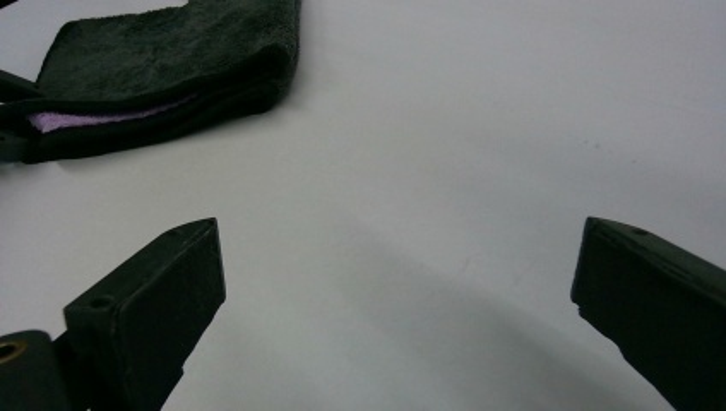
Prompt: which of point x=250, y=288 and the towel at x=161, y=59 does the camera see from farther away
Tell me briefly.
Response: Looks like the towel at x=161, y=59.

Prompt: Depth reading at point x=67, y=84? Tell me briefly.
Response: Roughly 256 millimeters from the viewpoint.

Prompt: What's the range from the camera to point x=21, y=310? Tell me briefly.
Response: Maybe 173 millimeters.

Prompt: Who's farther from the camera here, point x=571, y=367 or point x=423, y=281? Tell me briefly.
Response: Point x=423, y=281 is the more distant one.

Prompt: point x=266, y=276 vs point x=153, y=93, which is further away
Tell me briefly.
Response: point x=153, y=93

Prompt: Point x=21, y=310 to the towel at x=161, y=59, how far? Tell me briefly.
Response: About 166 millimeters apart.

